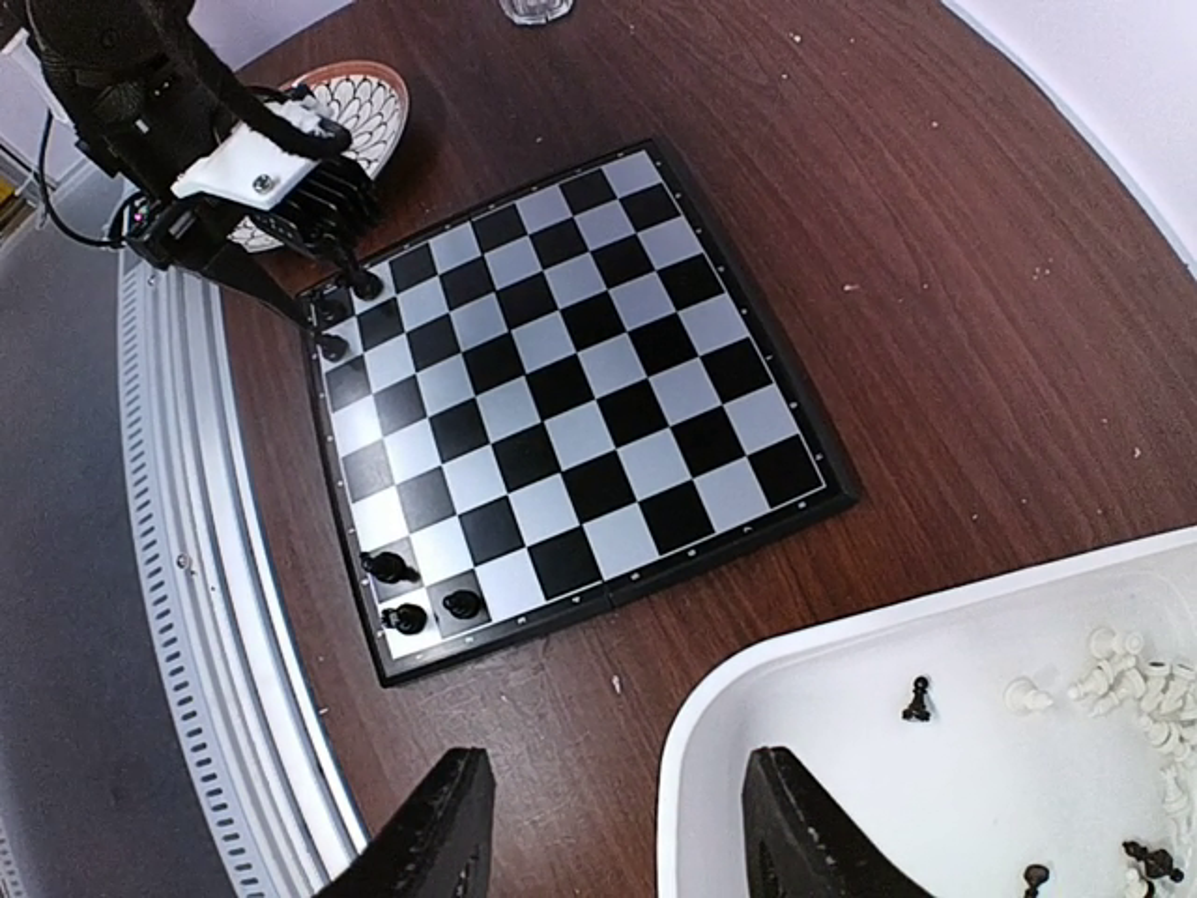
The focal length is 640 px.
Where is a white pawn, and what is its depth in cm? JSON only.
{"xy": [1023, 696], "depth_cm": 28.2}
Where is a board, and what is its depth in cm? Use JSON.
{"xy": [567, 420], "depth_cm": 35.3}
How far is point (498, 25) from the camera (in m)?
0.49
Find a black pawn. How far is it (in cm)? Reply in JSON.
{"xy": [388, 569], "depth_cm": 33.2}
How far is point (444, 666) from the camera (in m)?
0.33
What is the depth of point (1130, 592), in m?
0.28
